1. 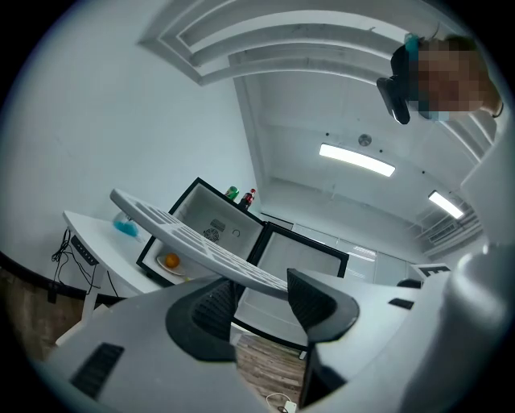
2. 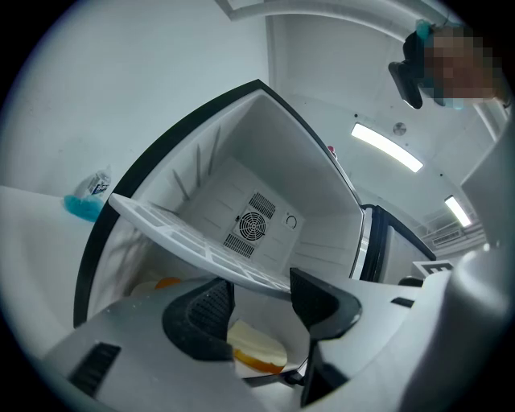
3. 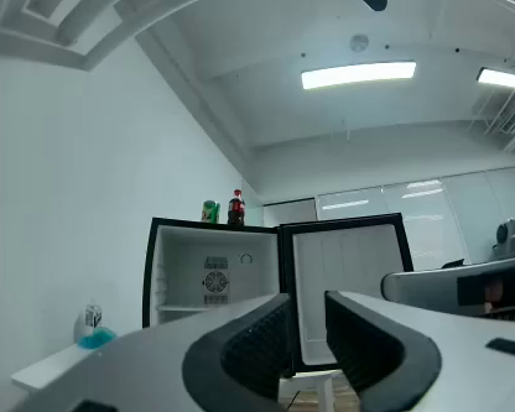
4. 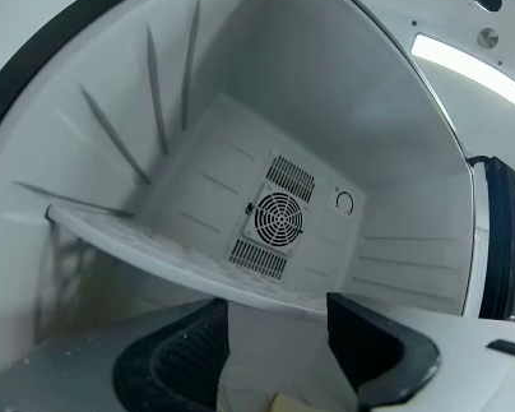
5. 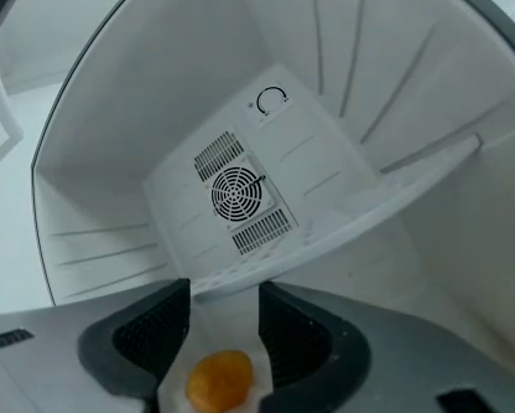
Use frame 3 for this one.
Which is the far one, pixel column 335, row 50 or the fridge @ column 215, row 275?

Farther: pixel column 335, row 50

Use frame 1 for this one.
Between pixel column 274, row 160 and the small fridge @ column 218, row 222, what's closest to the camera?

The small fridge @ column 218, row 222 is the nearer one.

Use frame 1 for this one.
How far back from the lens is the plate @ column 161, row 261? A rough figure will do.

Roughly 0.43 m from the viewpoint.

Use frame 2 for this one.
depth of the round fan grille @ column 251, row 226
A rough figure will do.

Roughly 0.33 m from the viewpoint.

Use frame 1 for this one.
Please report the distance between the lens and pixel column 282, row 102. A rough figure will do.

Pixel column 282, row 102 sits about 1.60 m away.

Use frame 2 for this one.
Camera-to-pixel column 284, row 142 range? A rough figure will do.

Its depth is about 0.22 m.

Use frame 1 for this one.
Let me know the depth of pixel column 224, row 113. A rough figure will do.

1.12 m.

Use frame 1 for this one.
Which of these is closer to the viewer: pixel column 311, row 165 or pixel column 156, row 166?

Pixel column 156, row 166 is closer to the camera.

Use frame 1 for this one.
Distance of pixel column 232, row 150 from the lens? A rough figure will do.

I'd say 1.46 m.

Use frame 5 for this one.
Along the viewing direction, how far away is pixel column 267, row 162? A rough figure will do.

I'd estimate 0.26 m.

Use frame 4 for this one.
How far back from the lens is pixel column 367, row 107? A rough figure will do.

0.19 m.

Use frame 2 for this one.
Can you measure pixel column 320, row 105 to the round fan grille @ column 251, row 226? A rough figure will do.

Close to 2.29 m.

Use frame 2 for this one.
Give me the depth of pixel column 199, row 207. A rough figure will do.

I'd estimate 0.28 m.

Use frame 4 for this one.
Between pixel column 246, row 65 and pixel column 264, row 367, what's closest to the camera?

I'd say pixel column 246, row 65.

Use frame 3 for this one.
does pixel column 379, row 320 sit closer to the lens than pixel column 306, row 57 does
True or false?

True

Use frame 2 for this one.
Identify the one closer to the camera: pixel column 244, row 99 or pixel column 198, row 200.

It looks like pixel column 244, row 99 is nearer.

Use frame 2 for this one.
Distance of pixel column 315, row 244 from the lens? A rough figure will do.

Pixel column 315, row 244 sits about 0.33 m away.

